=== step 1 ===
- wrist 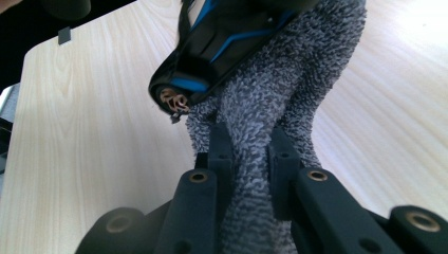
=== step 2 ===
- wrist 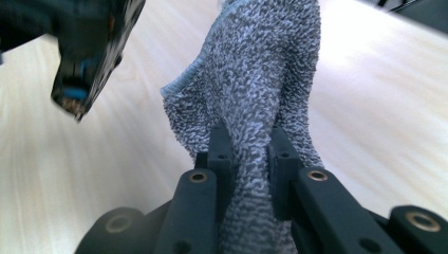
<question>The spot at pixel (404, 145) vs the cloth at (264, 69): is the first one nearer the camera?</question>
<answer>No</answer>
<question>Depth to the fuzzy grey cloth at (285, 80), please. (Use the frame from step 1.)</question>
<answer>9.1 centimeters</answer>
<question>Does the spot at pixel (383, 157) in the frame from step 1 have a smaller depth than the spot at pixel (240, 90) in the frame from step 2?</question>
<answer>No</answer>
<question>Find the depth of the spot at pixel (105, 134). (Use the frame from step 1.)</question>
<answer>24.9 centimeters</answer>
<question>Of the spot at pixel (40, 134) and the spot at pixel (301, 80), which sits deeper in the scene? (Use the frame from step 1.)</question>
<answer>The spot at pixel (40, 134)</answer>
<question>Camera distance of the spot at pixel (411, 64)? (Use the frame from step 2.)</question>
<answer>26.6 centimeters</answer>
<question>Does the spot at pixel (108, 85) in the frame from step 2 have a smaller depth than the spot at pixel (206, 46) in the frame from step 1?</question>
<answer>No</answer>
